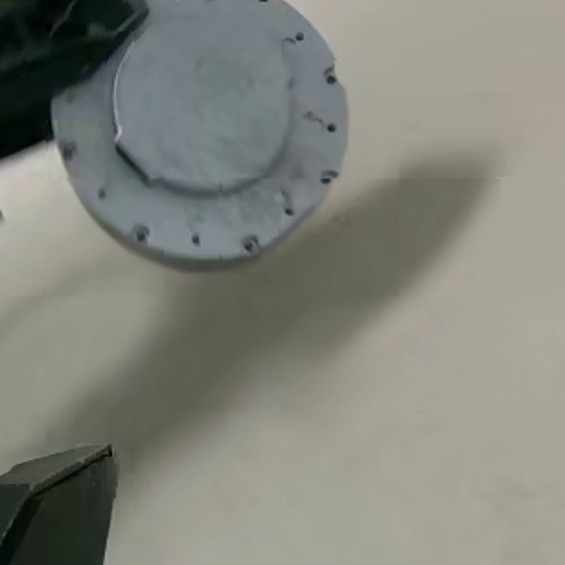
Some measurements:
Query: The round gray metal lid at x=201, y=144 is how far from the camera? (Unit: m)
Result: 0.205 m.
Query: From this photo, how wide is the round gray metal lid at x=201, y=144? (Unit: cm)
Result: 7.2 cm.
